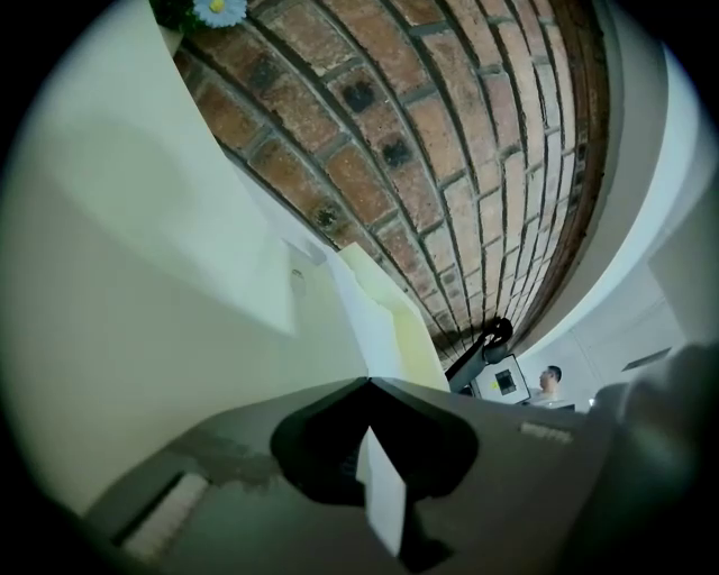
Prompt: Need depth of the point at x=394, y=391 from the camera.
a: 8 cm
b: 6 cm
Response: a: 8 cm

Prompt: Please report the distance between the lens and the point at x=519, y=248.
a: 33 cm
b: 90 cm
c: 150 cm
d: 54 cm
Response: a: 33 cm

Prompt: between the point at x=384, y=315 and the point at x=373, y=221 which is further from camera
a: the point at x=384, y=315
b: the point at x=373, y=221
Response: a: the point at x=384, y=315

